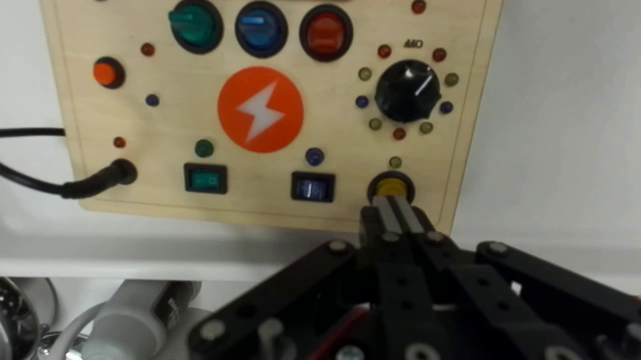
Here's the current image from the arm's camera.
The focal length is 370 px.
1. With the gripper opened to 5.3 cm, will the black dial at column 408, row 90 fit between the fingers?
yes
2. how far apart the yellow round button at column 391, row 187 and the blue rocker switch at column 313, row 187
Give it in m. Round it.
0.04 m
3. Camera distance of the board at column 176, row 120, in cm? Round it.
17 cm
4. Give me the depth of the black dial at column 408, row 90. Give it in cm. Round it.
15 cm
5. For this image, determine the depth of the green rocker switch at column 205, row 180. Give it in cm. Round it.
18 cm
